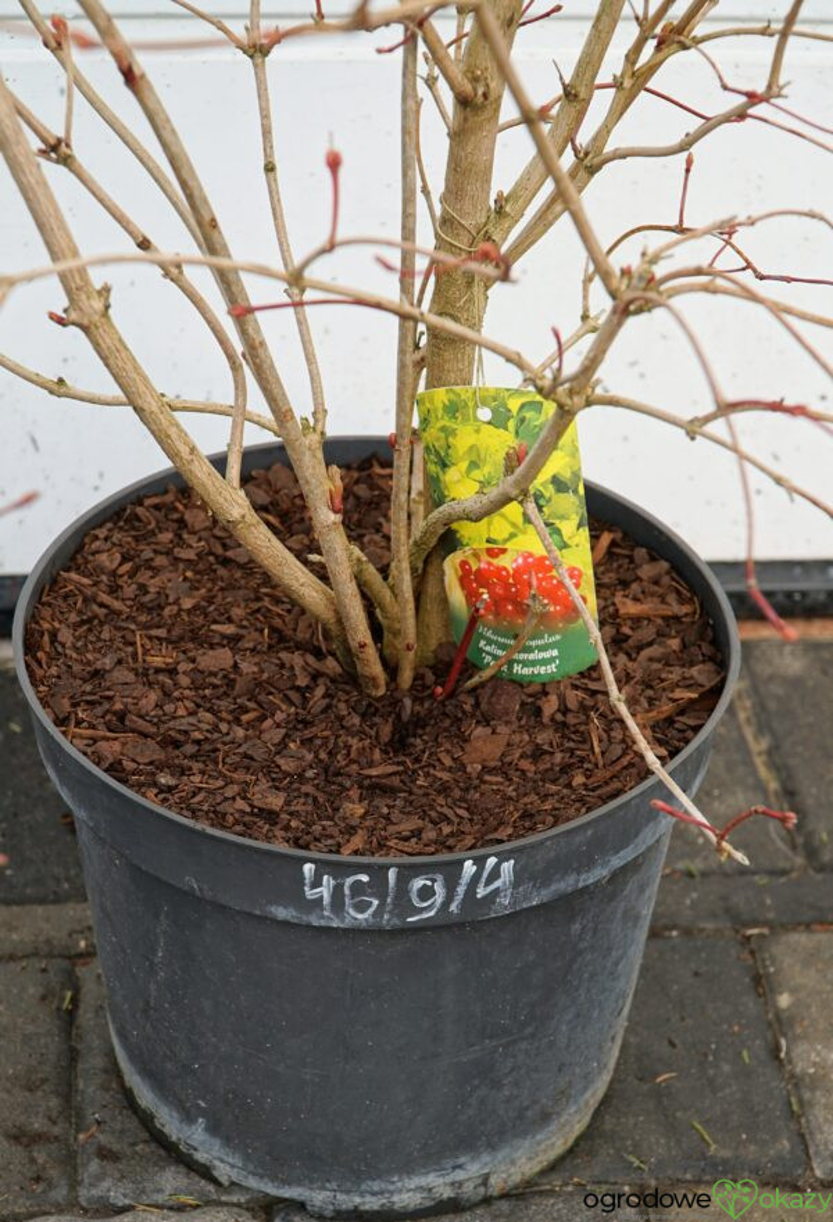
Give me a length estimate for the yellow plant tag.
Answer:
12.1cm
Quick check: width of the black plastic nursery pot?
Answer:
31.1cm
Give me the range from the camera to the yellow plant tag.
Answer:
84.0cm
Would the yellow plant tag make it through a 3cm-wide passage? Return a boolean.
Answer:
false
